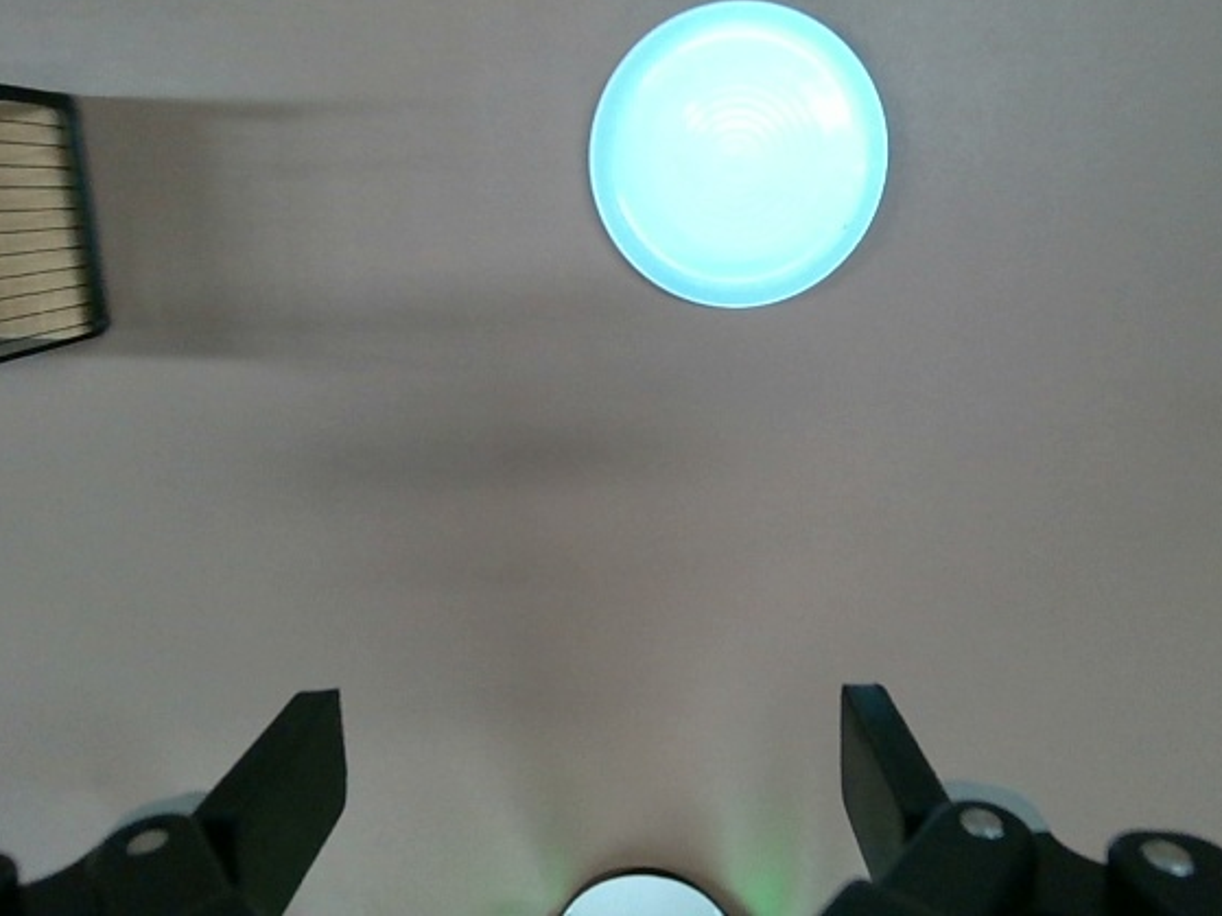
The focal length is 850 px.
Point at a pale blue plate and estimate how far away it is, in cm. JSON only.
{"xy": [739, 154], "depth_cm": 53.7}
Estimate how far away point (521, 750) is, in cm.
66.0
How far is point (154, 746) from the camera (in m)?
0.675
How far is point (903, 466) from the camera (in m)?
0.586
